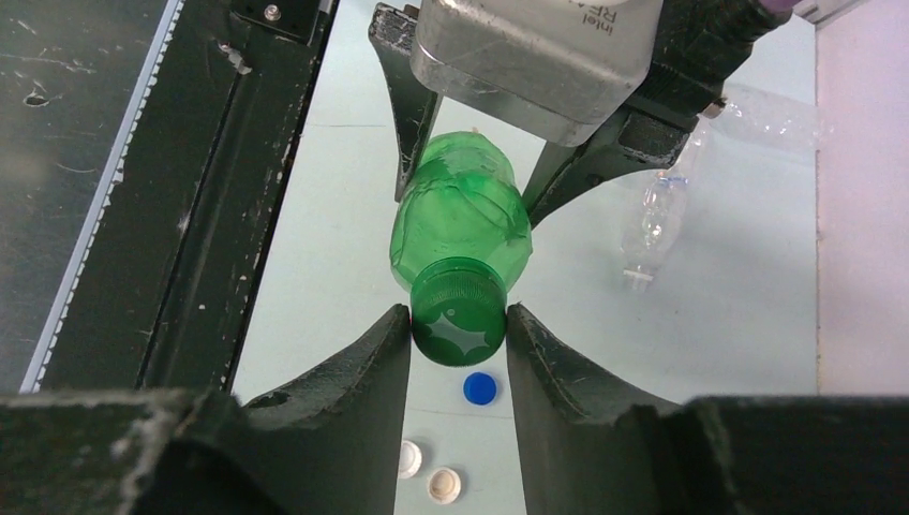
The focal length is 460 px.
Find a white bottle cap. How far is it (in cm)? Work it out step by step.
Pixel: (412, 455)
Opposite edges: (408, 477), (412, 442)
Size in the image = √((412 - 408)² + (477 - 442)²) = 35 px
True size ≈ 3.0 cm
Distance from the camera = focal length × true size / size in the image = 460 × 3.0 / 35 = 39.4 cm
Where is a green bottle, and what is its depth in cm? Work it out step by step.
Pixel: (462, 241)
Opposite edges: (393, 227), (522, 269)
Size in the image = √((522 - 393)² + (269 - 227)²) = 136 px
True size ≈ 5.5 cm
Distance from the camera = focal length × true size / size in the image = 460 × 5.5 / 136 = 18.6 cm
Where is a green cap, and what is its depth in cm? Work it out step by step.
Pixel: (459, 289)
Opposite edges: (458, 258), (458, 365)
Size in the image = 365 - 258 = 107 px
True size ≈ 3.4 cm
Distance from the camera = focal length × true size / size in the image = 460 × 3.4 / 107 = 14.6 cm
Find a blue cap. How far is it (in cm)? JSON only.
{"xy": [478, 383], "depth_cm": 44.0}
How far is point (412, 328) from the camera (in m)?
0.14
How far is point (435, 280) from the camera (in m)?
0.14
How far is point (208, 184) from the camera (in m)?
0.39
